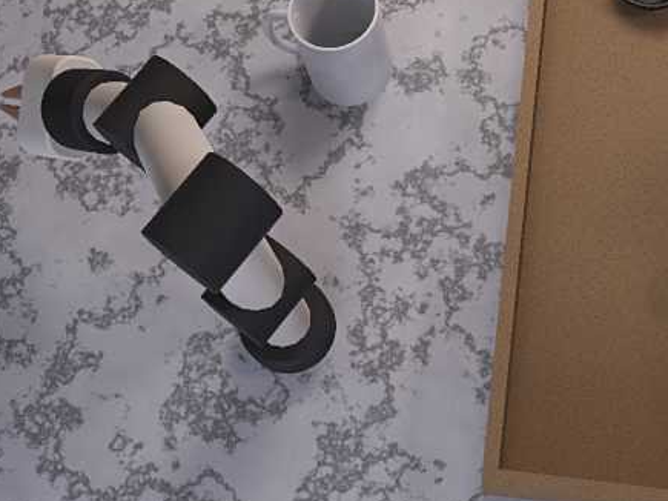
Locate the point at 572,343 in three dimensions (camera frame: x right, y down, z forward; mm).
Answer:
(212, 83, 1012)

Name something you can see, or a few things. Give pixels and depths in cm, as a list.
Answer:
- mug [335, 23]: 113.0 cm

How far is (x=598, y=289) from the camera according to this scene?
1023mm

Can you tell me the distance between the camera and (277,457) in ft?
3.37

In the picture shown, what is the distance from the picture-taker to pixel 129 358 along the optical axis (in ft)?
3.54

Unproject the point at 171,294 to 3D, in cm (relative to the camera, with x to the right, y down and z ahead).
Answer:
(-15.5, 4.2, 109.3)

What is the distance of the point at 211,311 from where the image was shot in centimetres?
108.1

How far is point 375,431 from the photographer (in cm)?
101.9

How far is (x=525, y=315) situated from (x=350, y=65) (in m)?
0.28

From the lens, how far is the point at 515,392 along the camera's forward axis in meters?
1.01

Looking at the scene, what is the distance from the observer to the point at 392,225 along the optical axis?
107.9 centimetres

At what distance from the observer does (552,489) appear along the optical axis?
905 mm
